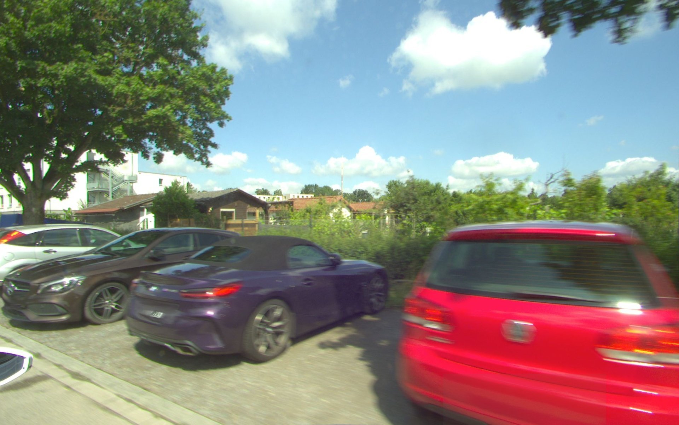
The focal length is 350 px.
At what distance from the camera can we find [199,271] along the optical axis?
3.74 m

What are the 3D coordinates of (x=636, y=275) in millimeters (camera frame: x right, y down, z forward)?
(2318, 424, 2718)

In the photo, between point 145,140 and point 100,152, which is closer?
point 100,152

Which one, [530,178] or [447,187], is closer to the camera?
[530,178]

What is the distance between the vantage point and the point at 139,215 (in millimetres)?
21022

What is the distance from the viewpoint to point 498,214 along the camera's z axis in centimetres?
1082

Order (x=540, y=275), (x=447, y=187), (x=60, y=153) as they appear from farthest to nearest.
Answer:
(x=447, y=187), (x=60, y=153), (x=540, y=275)

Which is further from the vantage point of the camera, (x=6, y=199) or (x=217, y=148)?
(x=6, y=199)

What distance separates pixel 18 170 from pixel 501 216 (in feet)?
45.3

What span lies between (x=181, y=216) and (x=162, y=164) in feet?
12.6

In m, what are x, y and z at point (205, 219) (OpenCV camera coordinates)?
(-5.45, 0.01, 14.14)

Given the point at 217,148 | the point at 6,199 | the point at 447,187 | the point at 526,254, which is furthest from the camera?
the point at 6,199

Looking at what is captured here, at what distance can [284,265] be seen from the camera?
4.27 metres

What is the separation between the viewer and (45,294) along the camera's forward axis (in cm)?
486

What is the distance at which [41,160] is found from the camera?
9674 mm

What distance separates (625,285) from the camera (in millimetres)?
3576

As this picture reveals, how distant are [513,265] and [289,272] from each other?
248cm

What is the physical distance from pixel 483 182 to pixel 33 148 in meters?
12.9

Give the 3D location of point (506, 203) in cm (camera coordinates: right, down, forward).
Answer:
(511, -45, 1066)

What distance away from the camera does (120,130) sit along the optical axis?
28.3 feet

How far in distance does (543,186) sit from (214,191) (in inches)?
631

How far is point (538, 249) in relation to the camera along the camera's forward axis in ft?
6.72

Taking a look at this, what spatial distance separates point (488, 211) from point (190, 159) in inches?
377
